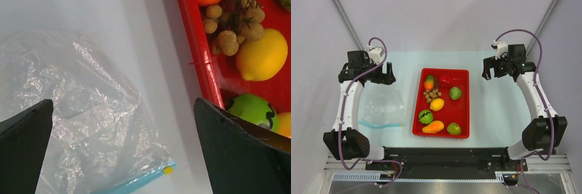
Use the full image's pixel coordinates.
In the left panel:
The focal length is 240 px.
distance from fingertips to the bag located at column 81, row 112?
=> 9.2 inches
